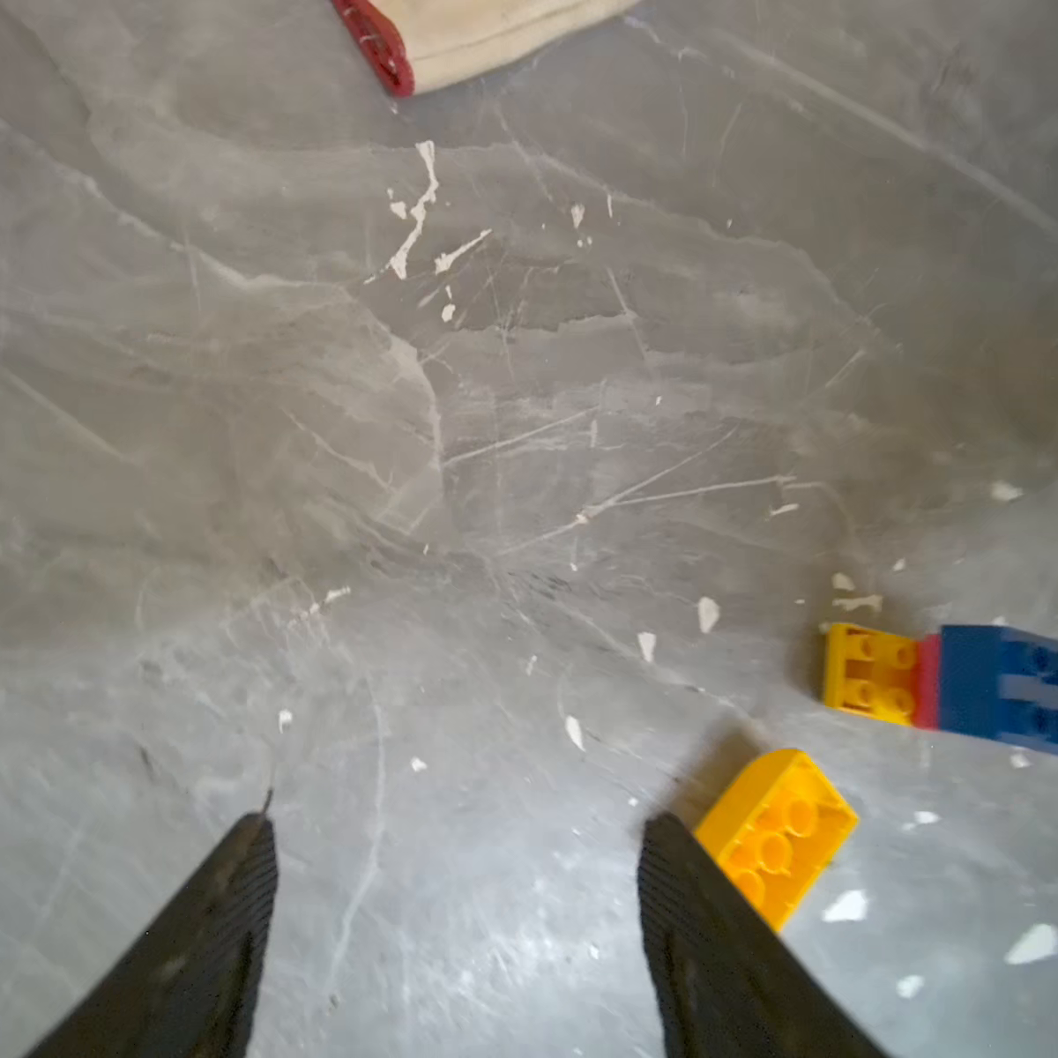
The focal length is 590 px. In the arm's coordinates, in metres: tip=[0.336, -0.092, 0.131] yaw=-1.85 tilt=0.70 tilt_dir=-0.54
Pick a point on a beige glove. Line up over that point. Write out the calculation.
Beige glove: pixel (429, 46)
Going straight down, the gripper lands at: (376, 733)
Offset right in the picture ~ 0.012 m
Offset up in the picture ~ 0.254 m
Picture right, in the arm's axes = (cos(yaw), sin(yaw)) = (cos(-1.85), sin(-1.85)) = (-0.276, -0.961)
Picture up, in the arm's axes = (-sin(yaw), cos(yaw)) = (0.961, -0.276)
Move = offset right * picture right + offset up * picture up = 0.012 * (-0.276, -0.961) + 0.254 * (0.961, -0.276) = (0.241, -0.082) m
Goal = tip + move = (0.336, -0.092) + (0.241, -0.082) = (0.577, -0.174) m
Distance to move = sqrt(0.241**2 + (-0.082)**2) = 0.255 m
Lined up to begin with (within 0.02 m)? 0.255 >= 0.02, so no
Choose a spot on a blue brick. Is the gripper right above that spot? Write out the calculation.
Blue brick: pixel (1017, 677)
Going straight down, the gripper lands at: (376, 733)
Offset right in the picture ~ 0.190 m
Offset up in the picture ~ 0.020 m
Picture right, in the arm's axes = (cos(yaw), sin(yaw)) = (cos(-1.85), sin(-1.85)) = (-0.276, -0.961)
Picture up, in the arm's axes = (-sin(yaw), cos(yaw)) = (0.961, -0.276)
Move = offset right * picture right + offset up * picture up = 0.190 * (-0.276, -0.961) + 0.020 * (0.961, -0.276) = (-0.033, -0.188) m
Goal = tip + move = (0.336, -0.092) + (-0.033, -0.188) = (0.303, -0.280) m
Distance to move = sqrt((-0.033)**2 + (-0.188)**2) = 0.191 m
Lined up (within 0.02 m)? 0.191 >= 0.02, so no
